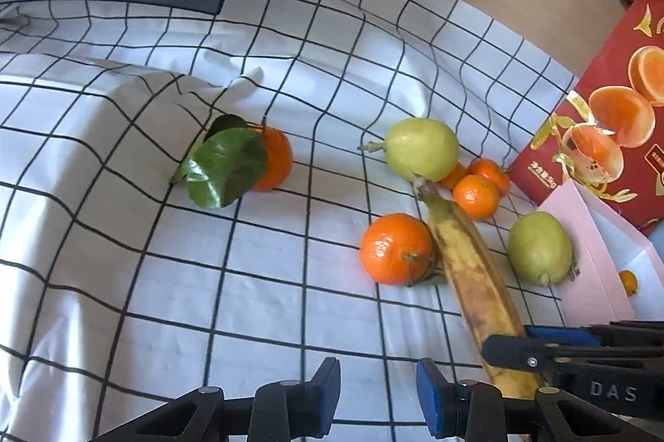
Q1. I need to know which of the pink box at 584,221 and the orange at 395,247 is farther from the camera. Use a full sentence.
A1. Comparing how far the pink box at 584,221 and the orange at 395,247 are from the camera, the farther is the pink box.

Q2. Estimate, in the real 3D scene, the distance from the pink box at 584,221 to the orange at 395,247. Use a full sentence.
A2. A straight line from the pink box at 584,221 to the orange at 395,247 would be 229 mm long.

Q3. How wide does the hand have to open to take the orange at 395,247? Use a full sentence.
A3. The estimated width of the orange at 395,247 is 46 mm.

